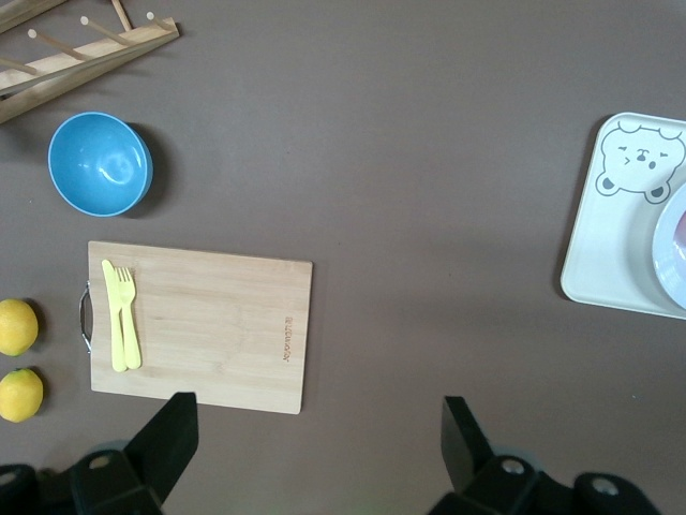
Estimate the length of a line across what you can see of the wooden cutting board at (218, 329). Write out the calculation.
Real size ≈ 32.7 cm
Edge pixels: (93, 318), (306, 338)
Size in pixels = √((306 - 93)² + (338 - 318)²) = 214 px
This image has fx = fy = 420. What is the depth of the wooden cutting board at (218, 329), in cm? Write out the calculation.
Distance from the camera = focal length × real size / size in pixels = 420 × 32.7 / 214 = 64.2 cm
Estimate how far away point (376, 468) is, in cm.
66.5
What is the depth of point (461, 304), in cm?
61.5
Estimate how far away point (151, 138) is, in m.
0.589
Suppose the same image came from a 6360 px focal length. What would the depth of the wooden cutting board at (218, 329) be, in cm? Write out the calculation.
Distance from the camera = focal length × real size / size in pixels = 6360 × 32.7 / 214 = 971.8 cm
